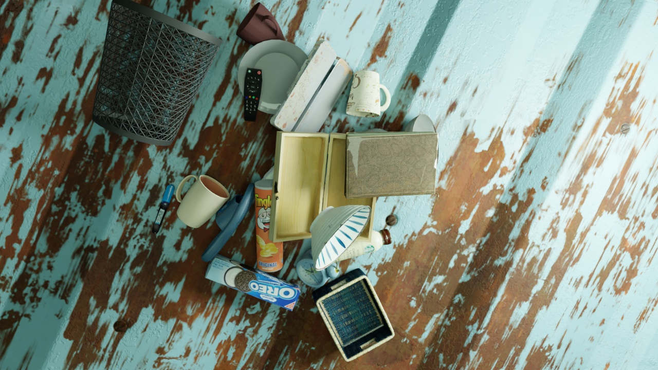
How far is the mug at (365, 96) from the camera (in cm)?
112.6
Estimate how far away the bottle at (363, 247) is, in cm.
117.3
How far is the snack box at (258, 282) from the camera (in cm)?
113.8
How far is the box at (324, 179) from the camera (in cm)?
108.2
